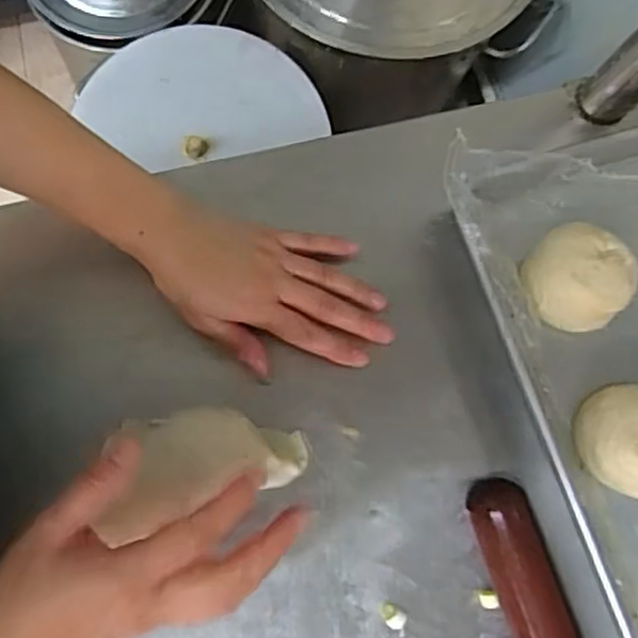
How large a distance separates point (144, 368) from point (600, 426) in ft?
1.000

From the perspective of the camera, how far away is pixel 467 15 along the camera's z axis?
1.017 m

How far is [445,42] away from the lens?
3.321 ft

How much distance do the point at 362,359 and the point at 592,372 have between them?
16.4 cm

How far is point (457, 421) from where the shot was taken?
0.508 m

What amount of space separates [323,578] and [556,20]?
3.154ft

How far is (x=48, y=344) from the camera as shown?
20.39 inches

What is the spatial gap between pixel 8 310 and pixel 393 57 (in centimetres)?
69.6

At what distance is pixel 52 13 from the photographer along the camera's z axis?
103.8cm

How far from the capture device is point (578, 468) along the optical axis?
52.5cm

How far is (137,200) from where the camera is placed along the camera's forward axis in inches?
17.08

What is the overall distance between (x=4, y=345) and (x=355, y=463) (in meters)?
0.268

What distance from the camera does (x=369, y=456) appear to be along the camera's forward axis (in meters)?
0.506

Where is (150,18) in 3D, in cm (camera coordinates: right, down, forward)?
(-27.1, -48.4, 105.4)

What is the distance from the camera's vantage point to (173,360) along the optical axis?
522mm

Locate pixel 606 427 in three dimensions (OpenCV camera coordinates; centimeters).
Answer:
(17.4, 6.2, 48.8)

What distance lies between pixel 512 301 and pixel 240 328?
18.5 centimetres

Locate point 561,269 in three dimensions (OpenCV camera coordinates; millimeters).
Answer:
(158, -38, 504)
